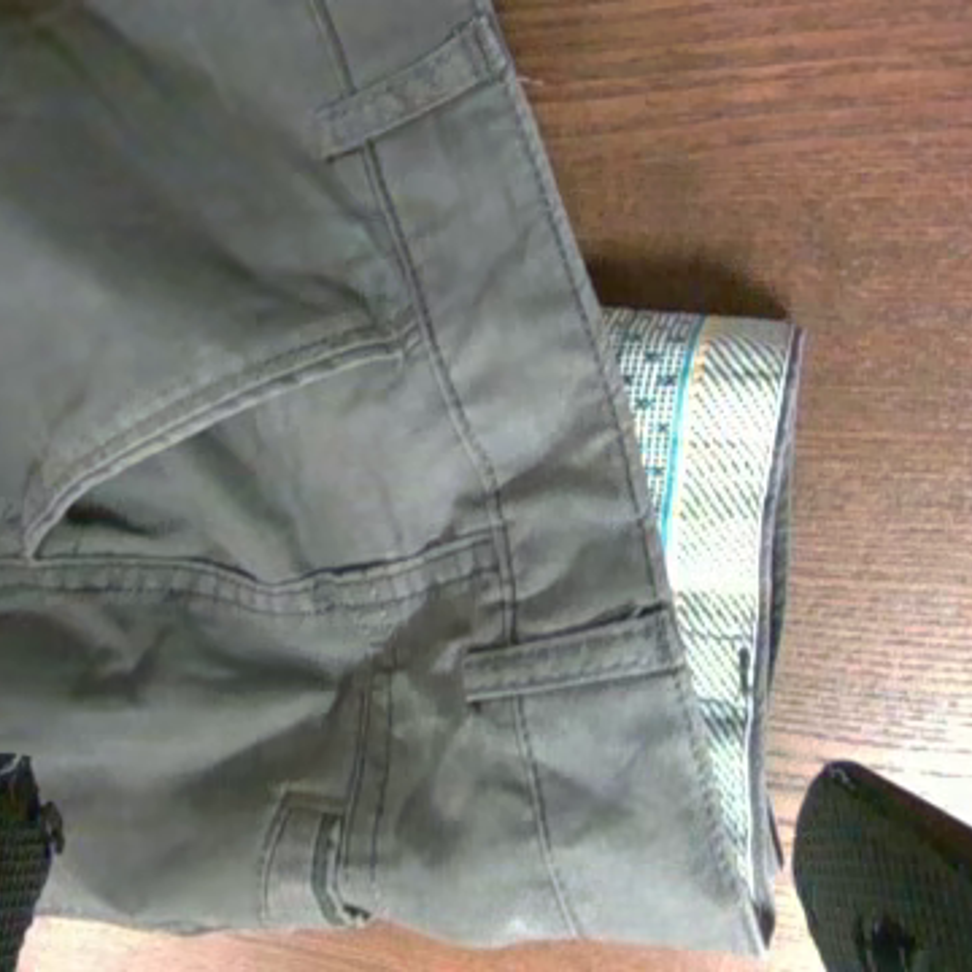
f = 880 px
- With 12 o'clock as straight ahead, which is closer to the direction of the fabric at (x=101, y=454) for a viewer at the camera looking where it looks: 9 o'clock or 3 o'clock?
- 9 o'clock.
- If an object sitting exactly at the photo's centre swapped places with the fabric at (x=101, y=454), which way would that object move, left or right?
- Left.
